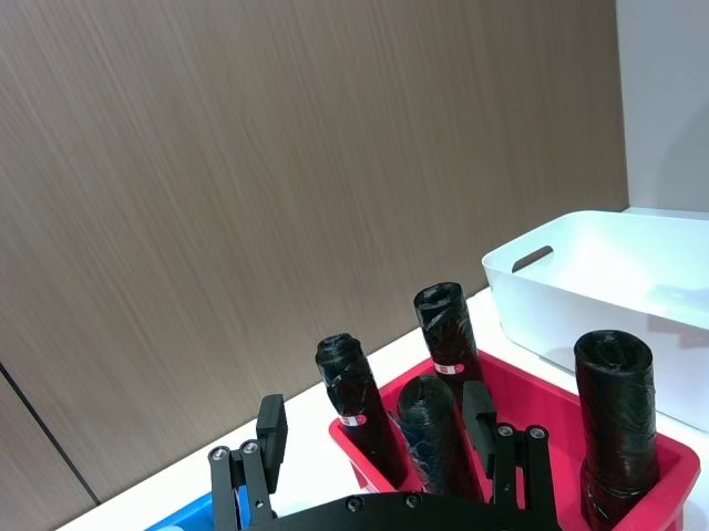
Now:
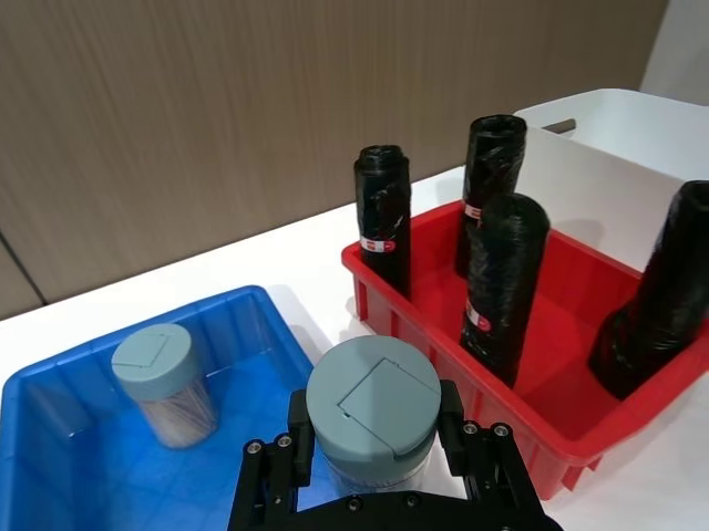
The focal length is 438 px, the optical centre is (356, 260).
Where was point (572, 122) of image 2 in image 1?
[547, 248]
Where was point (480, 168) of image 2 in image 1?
[429, 335]
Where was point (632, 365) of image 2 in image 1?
[609, 516]
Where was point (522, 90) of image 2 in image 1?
[502, 223]
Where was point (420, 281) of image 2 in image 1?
hidden
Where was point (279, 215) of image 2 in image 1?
[294, 384]
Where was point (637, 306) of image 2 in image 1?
[590, 454]
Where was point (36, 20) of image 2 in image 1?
[81, 283]
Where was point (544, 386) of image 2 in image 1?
out of view
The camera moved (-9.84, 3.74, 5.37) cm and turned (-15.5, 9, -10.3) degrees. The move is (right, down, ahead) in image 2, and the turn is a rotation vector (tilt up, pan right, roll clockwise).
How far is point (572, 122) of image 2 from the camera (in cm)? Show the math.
In image 1: (547, 248)
Lens distortion: small
Corrected for the turn = (547, 248) rotated by (15.5, -9, 10.3) degrees = (484, 158)
Shift in x = 484 - 572 = -88 px
Pixels from centre = 484 - 356 = 128 px
Depth = (focal length · move right - pixels from centre · move ahead) / shift = (438 · (-9.84) - 128 · 5.37) / (-88) = (-4309.92 - 687.36) / (-88) = -4997.28 / (-88) = 56.8 cm
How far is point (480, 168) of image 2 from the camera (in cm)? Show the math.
In image 1: (429, 335)
Lens distortion: small
Corrected for the turn = (429, 335) rotated by (15.5, -9, 10.3) degrees = (355, 221)
Shift in x = 355 - 480 = -125 px
Pixels from centre = 355 - 356 = -1 px
Depth = (focal length · move right - pixels from centre · move ahead) / shift = (438 · (-9.84) - (-1) · 5.37) / (-125) = (-4309.92 - (-5.37)) / (-125) = -4304.55 / (-125) = 34.4 cm
